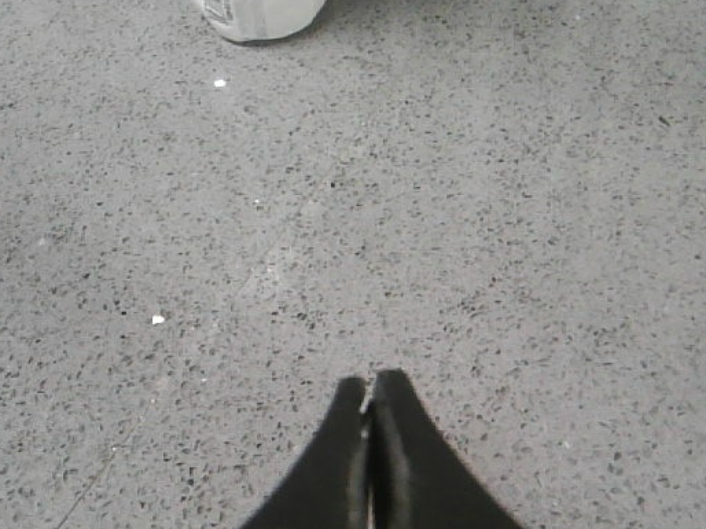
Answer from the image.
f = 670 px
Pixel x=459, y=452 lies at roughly 228mm from the camera.
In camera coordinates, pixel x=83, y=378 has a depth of 253mm.
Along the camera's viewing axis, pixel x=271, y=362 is 251mm out.
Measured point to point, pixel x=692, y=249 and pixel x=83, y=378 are 238mm apart.
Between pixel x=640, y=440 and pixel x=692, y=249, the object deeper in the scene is pixel x=692, y=249.
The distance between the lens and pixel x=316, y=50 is 345mm.
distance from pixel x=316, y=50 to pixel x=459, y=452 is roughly 216mm
